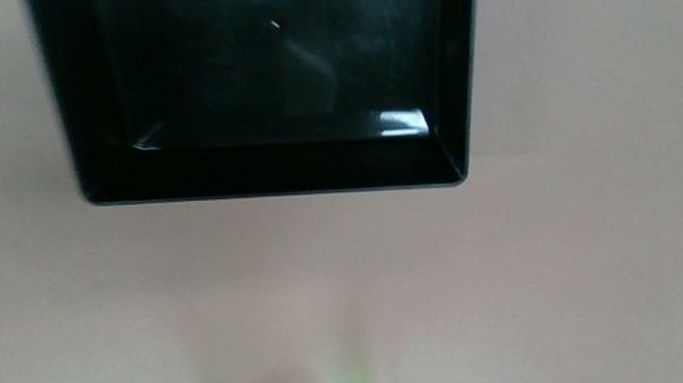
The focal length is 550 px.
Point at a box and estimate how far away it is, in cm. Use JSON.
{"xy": [256, 170], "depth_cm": 49.2}
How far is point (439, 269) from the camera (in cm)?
61.3
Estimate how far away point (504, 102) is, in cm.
52.6
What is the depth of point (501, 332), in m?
0.66
